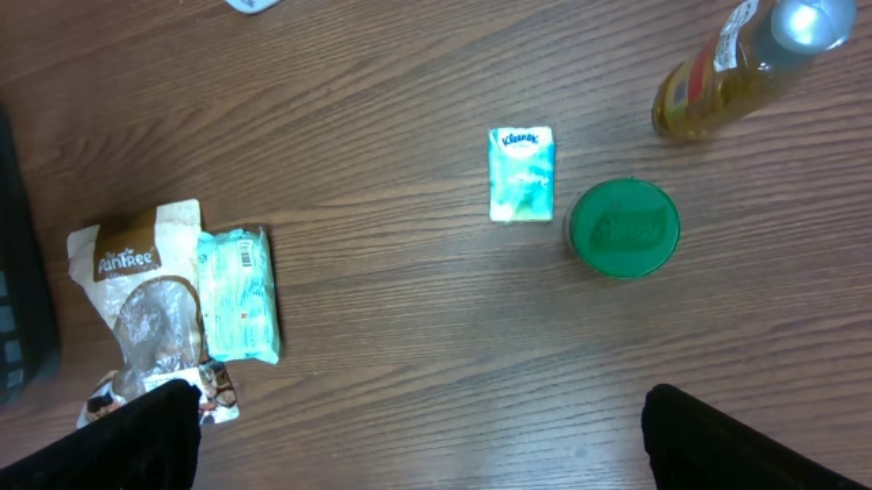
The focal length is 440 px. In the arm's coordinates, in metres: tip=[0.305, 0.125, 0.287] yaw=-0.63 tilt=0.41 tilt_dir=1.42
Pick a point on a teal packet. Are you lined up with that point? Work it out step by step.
Teal packet: pixel (522, 144)
Spot straight below the gripper: (499, 260)
Error right in the picture ≈ 0.017 m
Error up in the picture ≈ 0.095 m
Picture right, in the arm's axes = (cos(yaw), sin(yaw)) = (cos(-0.63), sin(-0.63)) = (0.808, -0.589)
Picture up, in the arm's axes = (-sin(yaw), cos(yaw)) = (0.589, 0.808)
Move = error right · picture right + error up · picture up = 0.017 · (0.808, -0.589) + 0.095 · (0.589, 0.808) = (0.070, 0.067) m
New position = tip + move = (0.305, 0.125) + (0.070, 0.067) = (0.375, 0.192) m
Distance to move = √(0.070² + 0.067²) = 0.097 m
Lined up (within 0.02 m)? 0.097 ≥ 0.02, so no
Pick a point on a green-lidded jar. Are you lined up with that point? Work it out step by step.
Green-lidded jar: pixel (621, 225)
Spot straight below the gripper: (499, 260)
Error right in the picture ≈ 0.081 m
Error up in the picture ≈ 0.035 m
Picture right, in the arm's axes = (cos(yaw), sin(yaw)) = (cos(-0.63), sin(-0.63)) = (0.808, -0.589)
Picture up, in the arm's axes = (-sin(yaw), cos(yaw)) = (0.589, 0.808)
Move = error right · picture right + error up · picture up = 0.081 · (0.808, -0.589) + 0.035 · (0.589, 0.808) = (0.086, -0.019) m
New position = tip + move = (0.305, 0.125) + (0.086, -0.019) = (0.391, 0.106) m
Distance to move = √(0.086² + (-0.019)²) = 0.088 m
Lined up (within 0.02 m)? 0.088 ≥ 0.02, so no
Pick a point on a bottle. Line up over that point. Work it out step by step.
Bottle: pixel (752, 60)
Spot straight below the gripper: (499, 260)
Error right in the picture ≈ 0.127 m
Error up in the picture ≈ 0.117 m
Picture right, in the arm's axes = (cos(yaw), sin(yaw)) = (cos(-0.63), sin(-0.63)) = (0.808, -0.589)
Picture up, in the arm's axes = (-sin(yaw), cos(yaw)) = (0.589, 0.808)
Move = error right · picture right + error up · picture up = 0.127 · (0.808, -0.589) + 0.117 · (0.589, 0.808) = (0.172, 0.020) m
New position = tip + move = (0.305, 0.125) + (0.172, 0.020) = (0.477, 0.145) m
Distance to move = √(0.172² + 0.020²) = 0.173 m
Lined up before moving (within 0.02 m)? 0.173 ≥ 0.02, so no
